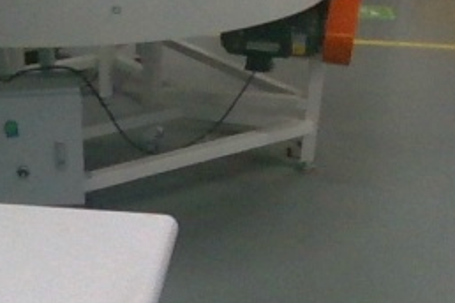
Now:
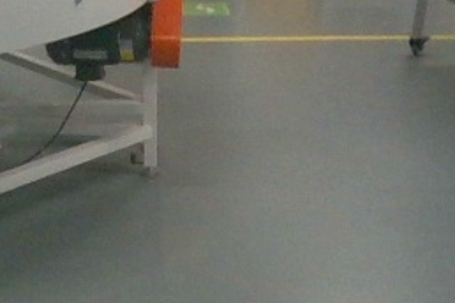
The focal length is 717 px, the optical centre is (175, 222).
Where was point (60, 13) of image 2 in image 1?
[245, 3]
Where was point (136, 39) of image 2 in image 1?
[310, 34]
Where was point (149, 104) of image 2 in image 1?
[312, 100]
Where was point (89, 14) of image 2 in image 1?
[270, 6]
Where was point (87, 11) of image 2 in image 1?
[269, 3]
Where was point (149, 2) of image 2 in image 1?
out of view
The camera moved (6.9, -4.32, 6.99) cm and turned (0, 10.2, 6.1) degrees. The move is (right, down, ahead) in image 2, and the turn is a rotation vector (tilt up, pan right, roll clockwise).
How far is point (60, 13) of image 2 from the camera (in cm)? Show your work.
In image 1: (245, 3)
Lens distortion: small
With the camera's turn undone = (245, 3) rotated by (0, -10.2, -6.1) degrees = (94, 3)
Shift in x = 94 − 60 = 34 px
Pixels from centre = 94 − 175 = -81 px
Depth = (focal length × move right − pixels from centre × move ahead) / shift = (717 × 6.9 − (-81) × 6.99) / 34 = (4947.3 − (-566.19)) / 34 = 5513.49 / 34 = 162.2 cm
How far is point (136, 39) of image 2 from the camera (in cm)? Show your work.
In image 1: (310, 34)
Lens distortion: small
With the camera's turn undone = (310, 34) rotated by (0, -10.2, -6.1) degrees = (161, 30)
Shift in x = 161 − 136 = 25 px
Pixels from centre = 161 − 175 = -14 px
Depth = (focal length × move right − pixels from centre × move ahead) / shift = (717 × 6.9 − (-14) × 6.99) / 25 = (4947.3 − (-97.86)) / 25 = 5045.16 / 25 = 201.8 cm
